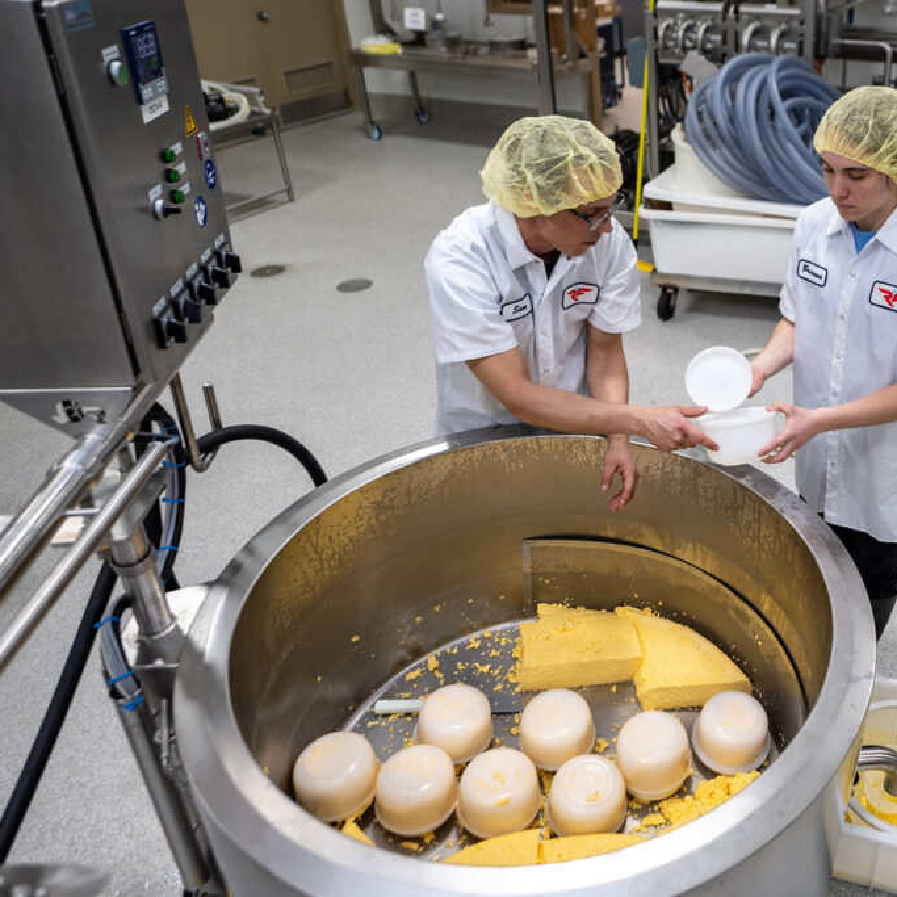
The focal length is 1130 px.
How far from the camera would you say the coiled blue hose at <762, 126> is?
402 cm
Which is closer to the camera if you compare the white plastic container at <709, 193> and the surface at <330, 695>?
the surface at <330, 695>
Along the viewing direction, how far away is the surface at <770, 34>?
463 cm
